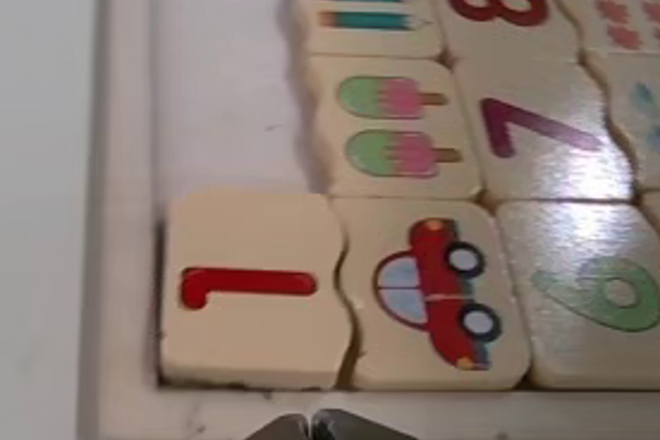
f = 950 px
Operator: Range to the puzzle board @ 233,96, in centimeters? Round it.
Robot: 17 cm
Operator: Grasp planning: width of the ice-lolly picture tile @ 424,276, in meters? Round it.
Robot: 0.03 m
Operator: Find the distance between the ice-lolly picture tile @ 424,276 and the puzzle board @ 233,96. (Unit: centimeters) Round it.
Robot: 5 cm
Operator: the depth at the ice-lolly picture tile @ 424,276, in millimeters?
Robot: 150 mm
